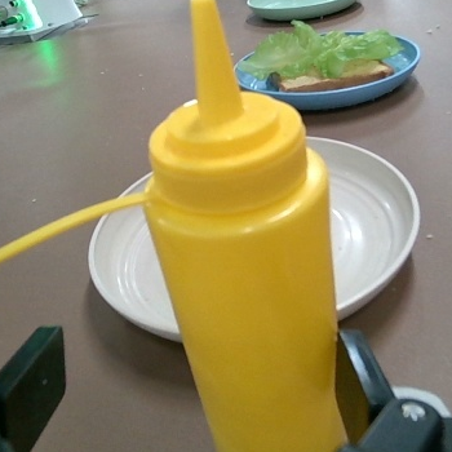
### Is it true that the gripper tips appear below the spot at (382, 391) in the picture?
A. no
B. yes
A. no

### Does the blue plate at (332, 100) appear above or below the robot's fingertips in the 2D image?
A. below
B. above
B. above

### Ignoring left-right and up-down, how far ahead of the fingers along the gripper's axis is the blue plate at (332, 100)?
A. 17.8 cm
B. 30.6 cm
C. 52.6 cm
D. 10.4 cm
B. 30.6 cm

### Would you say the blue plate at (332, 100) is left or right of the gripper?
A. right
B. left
A. right

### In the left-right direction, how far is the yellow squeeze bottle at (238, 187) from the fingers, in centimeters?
Right by 1.1 cm

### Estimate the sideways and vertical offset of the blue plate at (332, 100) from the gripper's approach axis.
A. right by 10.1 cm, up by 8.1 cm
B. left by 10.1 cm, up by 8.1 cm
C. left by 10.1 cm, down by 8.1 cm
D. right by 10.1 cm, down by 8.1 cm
A. right by 10.1 cm, up by 8.1 cm

